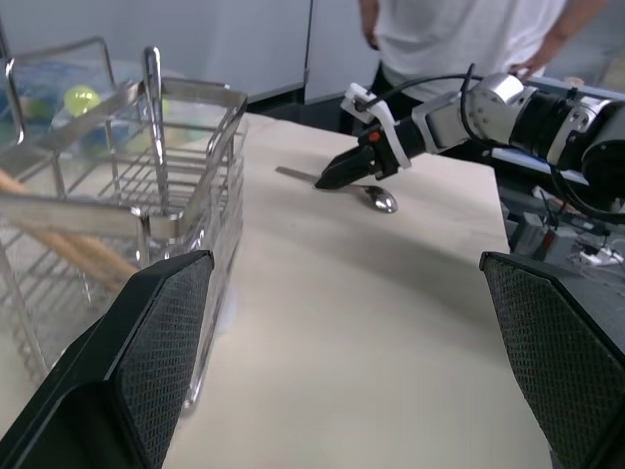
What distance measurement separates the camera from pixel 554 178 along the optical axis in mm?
364

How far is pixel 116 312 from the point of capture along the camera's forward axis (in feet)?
0.219

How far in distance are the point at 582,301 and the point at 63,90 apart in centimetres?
56.1

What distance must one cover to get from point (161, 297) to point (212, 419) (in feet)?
0.606

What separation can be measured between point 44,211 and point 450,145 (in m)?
0.405

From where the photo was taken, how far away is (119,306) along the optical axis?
0.068 meters

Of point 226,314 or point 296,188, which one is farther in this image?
point 296,188

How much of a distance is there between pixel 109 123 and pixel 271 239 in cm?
18.5

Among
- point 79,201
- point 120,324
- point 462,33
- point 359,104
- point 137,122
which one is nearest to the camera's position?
point 120,324

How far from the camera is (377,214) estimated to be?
1.513 feet

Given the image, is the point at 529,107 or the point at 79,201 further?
the point at 529,107

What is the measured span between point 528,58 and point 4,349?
42.60 inches

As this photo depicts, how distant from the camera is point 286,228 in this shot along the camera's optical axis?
1.359ft

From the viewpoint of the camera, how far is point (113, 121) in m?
0.280

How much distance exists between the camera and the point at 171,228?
0.144 meters

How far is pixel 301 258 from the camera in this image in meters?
0.373

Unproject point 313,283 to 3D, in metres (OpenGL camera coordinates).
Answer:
(0.001, -0.043, -0.343)

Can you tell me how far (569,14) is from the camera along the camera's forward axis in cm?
90.7

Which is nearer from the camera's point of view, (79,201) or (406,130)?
(79,201)

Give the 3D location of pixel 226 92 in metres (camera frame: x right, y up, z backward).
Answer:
(-0.065, 0.108, -0.299)

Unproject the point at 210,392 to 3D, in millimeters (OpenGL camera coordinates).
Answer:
(-63, -97, -241)

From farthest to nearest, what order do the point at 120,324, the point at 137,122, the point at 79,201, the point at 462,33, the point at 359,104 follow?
the point at 462,33 → the point at 359,104 → the point at 137,122 → the point at 79,201 → the point at 120,324
